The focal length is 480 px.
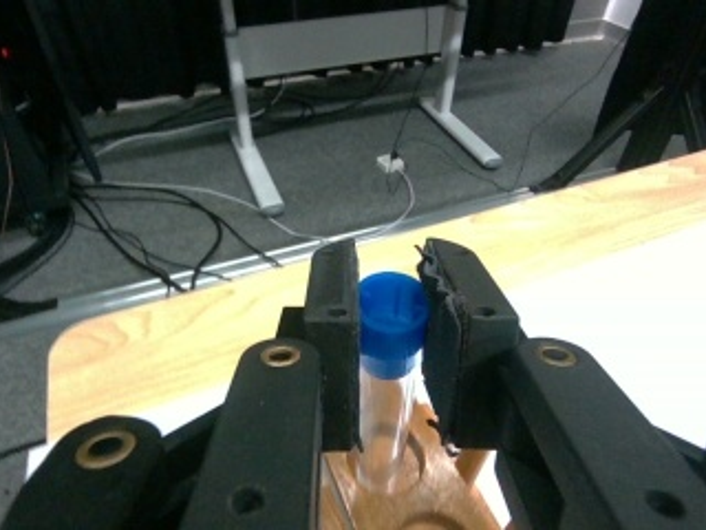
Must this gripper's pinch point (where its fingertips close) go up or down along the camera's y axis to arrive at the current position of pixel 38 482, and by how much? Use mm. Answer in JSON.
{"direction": "down", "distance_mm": 16}

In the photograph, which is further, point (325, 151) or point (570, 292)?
point (325, 151)

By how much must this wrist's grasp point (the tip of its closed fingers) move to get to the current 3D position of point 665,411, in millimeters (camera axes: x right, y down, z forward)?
(156, 69, 137)

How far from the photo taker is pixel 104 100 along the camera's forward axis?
178.5 centimetres

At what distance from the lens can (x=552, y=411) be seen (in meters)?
0.059

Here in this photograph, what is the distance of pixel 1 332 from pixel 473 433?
1277 mm

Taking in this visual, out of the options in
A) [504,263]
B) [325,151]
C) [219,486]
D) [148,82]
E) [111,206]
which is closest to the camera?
[219,486]

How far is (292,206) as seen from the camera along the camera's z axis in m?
1.417

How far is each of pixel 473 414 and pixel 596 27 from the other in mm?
3015

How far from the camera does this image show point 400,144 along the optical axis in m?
1.688

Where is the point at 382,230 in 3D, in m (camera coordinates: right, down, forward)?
(0.083, -0.095, 1.336)

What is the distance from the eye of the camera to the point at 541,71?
2.201m

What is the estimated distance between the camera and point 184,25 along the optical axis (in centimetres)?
175.7

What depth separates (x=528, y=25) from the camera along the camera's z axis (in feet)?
7.402

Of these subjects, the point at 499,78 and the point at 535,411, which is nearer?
the point at 535,411

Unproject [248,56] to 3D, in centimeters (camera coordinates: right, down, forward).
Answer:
(-32.2, -64.0, 146.2)

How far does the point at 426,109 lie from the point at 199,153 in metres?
0.855

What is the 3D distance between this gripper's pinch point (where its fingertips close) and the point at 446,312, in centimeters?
3.2

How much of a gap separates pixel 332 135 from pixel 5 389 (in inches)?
48.56

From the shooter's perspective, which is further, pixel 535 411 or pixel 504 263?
pixel 504 263

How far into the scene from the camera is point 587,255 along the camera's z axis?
37.0 cm

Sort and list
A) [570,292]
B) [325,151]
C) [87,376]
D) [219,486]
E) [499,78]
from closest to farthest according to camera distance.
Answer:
[219,486] → [87,376] → [570,292] → [325,151] → [499,78]

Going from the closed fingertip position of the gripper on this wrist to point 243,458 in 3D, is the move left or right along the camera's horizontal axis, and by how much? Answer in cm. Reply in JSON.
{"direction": "left", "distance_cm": 2.0}

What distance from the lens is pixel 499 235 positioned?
0.385 metres

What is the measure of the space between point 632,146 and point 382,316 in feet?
5.542

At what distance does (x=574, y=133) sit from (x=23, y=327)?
1829mm

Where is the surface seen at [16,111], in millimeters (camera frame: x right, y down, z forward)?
(-822, -375, 1148)
